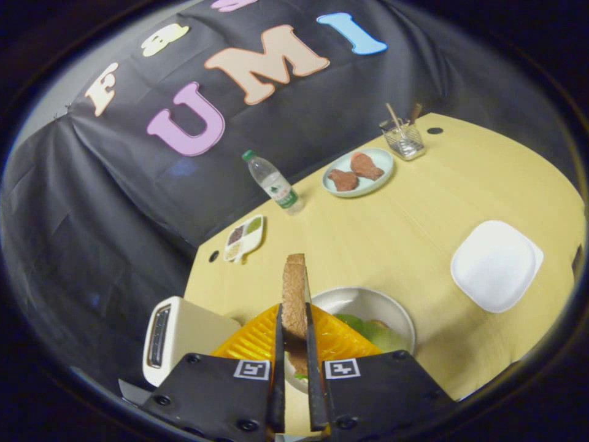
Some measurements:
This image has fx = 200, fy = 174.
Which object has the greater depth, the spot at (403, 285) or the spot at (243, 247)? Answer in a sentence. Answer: The more distant is the spot at (243, 247).
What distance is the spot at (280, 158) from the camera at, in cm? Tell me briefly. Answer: Maybe 76.1 centimetres.
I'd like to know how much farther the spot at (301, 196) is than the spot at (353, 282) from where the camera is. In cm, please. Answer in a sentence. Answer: Depth difference is 32.5 centimetres.
